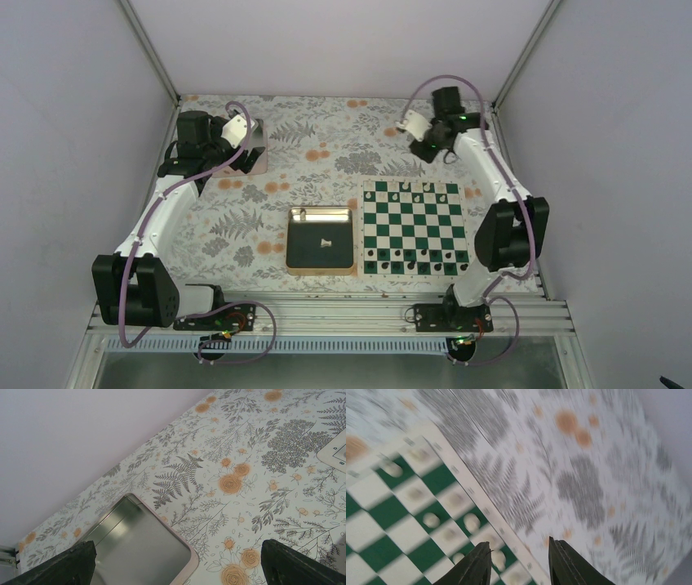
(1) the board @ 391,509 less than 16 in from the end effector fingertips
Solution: yes
